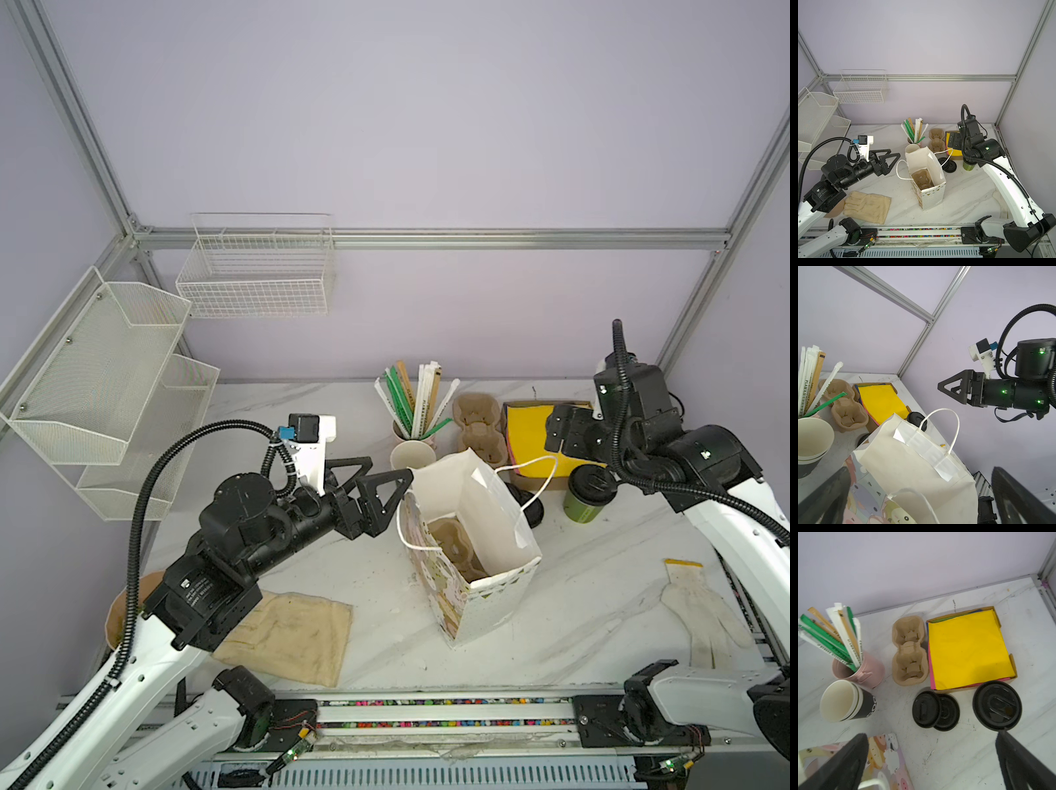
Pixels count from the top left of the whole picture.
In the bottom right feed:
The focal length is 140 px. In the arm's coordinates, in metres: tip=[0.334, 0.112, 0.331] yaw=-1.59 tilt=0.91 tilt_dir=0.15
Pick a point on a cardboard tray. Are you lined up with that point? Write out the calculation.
Cardboard tray: pixel (1014, 665)
Going straight down, the gripper lands at: (957, 732)
Gap right in the image ≈ 0.151 m
Gap up in the image ≈ 0.143 m
Image right, in the arm's axes = (cos(yaw), sin(yaw)) = (cos(-1.59), sin(-1.59)) = (-0.019, -1.000)
Image up, in the arm's axes = (-sin(yaw), cos(yaw)) = (1.000, -0.019)
Move = gap right × image right + gap up × image up = 0.151 × (-0.019, -1.000) + 0.143 × (1.000, -0.019) = (0.140, -0.154) m
Target = tip + move = (0.334, 0.112) + (0.140, -0.154) = (0.474, -0.042) m
Distance to move = √(0.140² + (-0.154)²) = 0.208 m
Lined up (within 0.02 m)? 0.208 ≥ 0.02, so no
